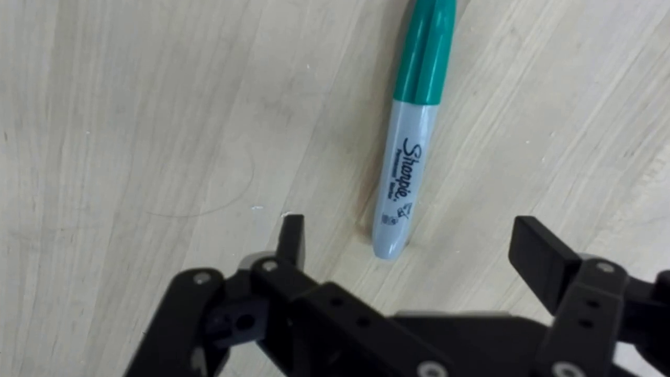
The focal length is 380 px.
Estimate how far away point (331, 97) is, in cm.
18.7
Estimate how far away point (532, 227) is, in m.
0.144
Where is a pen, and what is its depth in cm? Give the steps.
Location: (422, 72)
Endpoints: (389, 123), (431, 131)
Apparent size = √((431 − 389)² + (131 − 123)²) = 43 px
Actual size ≈ 2.0 cm
Distance from the camera = focal length × actual size / apparent size = 380 × 2.0 / 43 = 17.7 cm
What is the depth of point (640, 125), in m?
0.193
